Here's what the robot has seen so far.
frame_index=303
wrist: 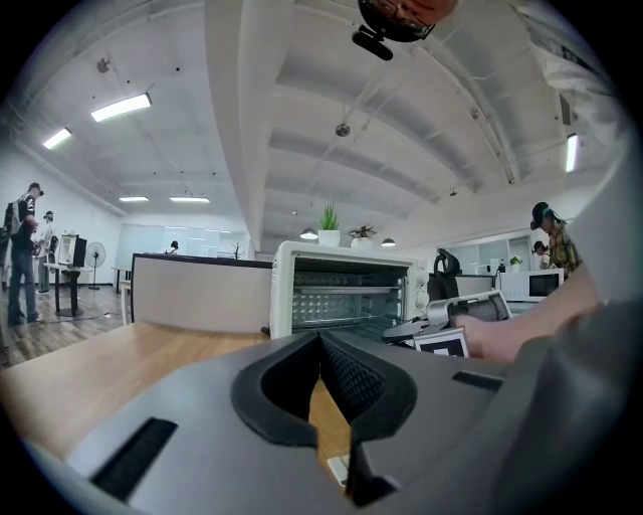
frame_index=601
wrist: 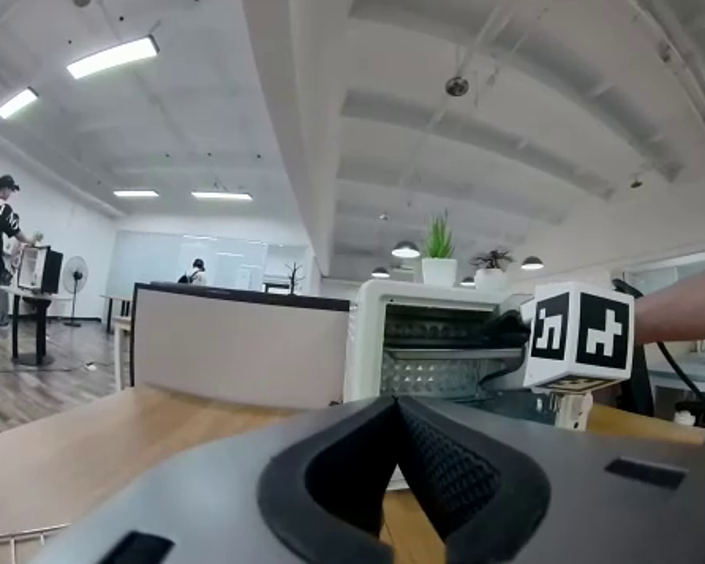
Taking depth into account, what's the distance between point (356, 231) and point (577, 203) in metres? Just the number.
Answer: 5.2
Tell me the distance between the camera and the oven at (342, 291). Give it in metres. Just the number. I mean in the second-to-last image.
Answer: 0.3
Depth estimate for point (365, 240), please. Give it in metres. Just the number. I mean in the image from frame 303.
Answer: 0.4
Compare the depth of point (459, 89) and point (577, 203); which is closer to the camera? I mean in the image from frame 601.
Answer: point (459, 89)
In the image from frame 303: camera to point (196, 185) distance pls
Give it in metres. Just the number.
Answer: 3.5
